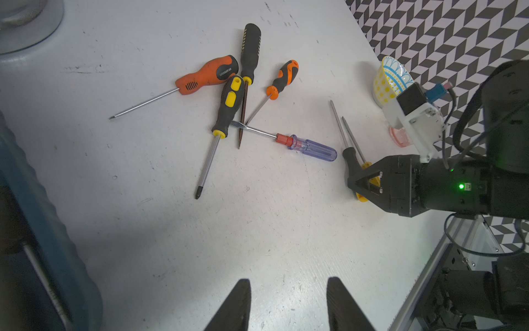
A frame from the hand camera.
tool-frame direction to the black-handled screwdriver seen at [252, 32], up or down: Up.
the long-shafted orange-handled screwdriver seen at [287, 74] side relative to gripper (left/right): Right.
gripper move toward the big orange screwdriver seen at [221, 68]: Left by 7.3 centimetres; up by 9.7 centimetres; forward by 20.7 centimetres.
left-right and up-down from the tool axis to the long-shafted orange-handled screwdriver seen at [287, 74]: Right by 1.4 centimetres; up by 9.1 centimetres.
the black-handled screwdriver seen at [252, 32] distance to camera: 27.9 centimetres.
